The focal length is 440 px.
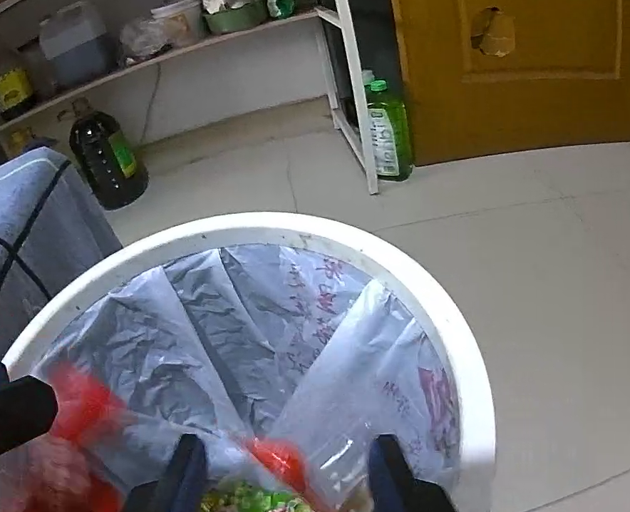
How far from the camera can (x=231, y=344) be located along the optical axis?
0.272 meters

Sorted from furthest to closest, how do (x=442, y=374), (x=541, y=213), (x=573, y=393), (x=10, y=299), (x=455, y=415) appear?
(x=541, y=213) → (x=573, y=393) → (x=10, y=299) → (x=442, y=374) → (x=455, y=415)

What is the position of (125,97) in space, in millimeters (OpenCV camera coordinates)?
(-535, -485, 1143)

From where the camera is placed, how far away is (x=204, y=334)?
0.867 feet

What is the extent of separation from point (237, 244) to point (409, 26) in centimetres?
81.0

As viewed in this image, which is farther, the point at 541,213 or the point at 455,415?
the point at 541,213

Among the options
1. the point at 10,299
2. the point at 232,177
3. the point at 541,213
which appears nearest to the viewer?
the point at 10,299

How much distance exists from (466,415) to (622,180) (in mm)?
1117

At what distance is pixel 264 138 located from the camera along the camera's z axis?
129.9 cm

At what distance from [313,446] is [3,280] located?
251 millimetres

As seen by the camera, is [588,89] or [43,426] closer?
[43,426]

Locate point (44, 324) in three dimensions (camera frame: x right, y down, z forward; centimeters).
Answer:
(-15.0, 3.2, 20.9)

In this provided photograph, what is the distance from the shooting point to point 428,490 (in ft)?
0.276

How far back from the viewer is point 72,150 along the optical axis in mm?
1089

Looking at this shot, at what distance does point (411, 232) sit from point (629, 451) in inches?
22.24

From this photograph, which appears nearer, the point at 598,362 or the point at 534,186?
the point at 598,362

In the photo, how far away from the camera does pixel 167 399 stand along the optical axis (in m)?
0.280

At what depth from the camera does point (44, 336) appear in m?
0.208

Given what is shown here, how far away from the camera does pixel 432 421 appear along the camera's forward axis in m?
0.172

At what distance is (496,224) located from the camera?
84.4 cm

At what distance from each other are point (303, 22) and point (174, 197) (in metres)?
0.614

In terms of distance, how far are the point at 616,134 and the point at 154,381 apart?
4.418 ft

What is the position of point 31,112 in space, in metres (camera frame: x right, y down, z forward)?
(-0.718, -0.414, 0.935)
